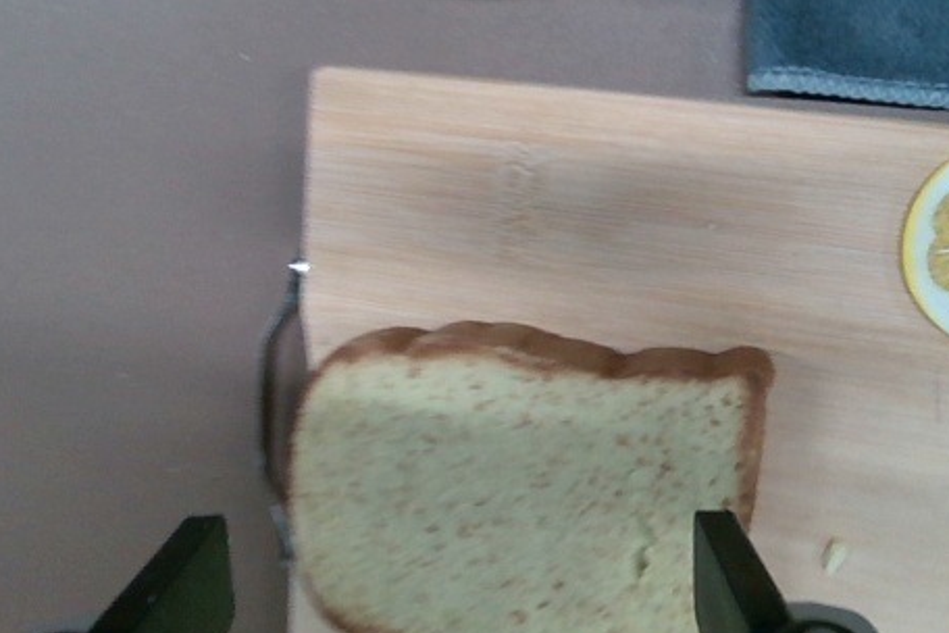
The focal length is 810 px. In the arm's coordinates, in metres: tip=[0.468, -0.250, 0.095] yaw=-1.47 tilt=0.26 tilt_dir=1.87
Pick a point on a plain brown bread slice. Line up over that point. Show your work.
Plain brown bread slice: pixel (500, 479)
Where the gripper would land: (539, 399)
Error right in the image ~ -0.013 m
Error up in the image ~ -0.026 m
Image right, in the arm's axes = (cos(yaw), sin(yaw)) = (cos(-1.47), sin(-1.47)) = (0.101, -0.995)
Image up, in the arm's axes = (-sin(yaw), cos(yaw)) = (0.995, 0.101)
Move = error right * image right + error up * image up = -0.013 * (0.101, -0.995) + (-0.026) * (0.995, 0.101) = (-0.027, 0.010) m
Goal = tip + move = (0.468, -0.250) + (-0.027, 0.010) = (0.441, -0.240) m
Distance to move = sqrt((-0.027)**2 + 0.010**2) = 0.029 m
Lined up already (within 0.02 m)? 0.029 >= 0.02, so no
